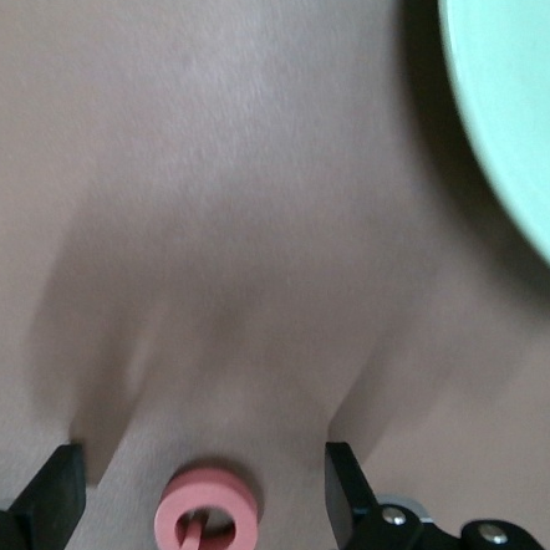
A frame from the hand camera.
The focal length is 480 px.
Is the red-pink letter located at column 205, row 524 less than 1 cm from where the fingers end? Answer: no
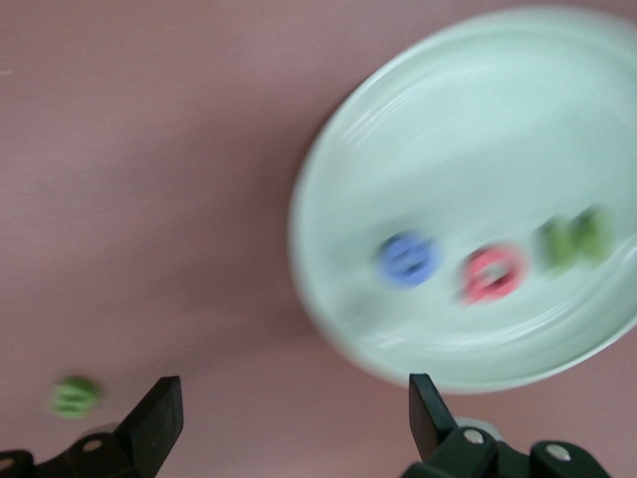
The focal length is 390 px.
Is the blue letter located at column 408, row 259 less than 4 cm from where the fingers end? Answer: no
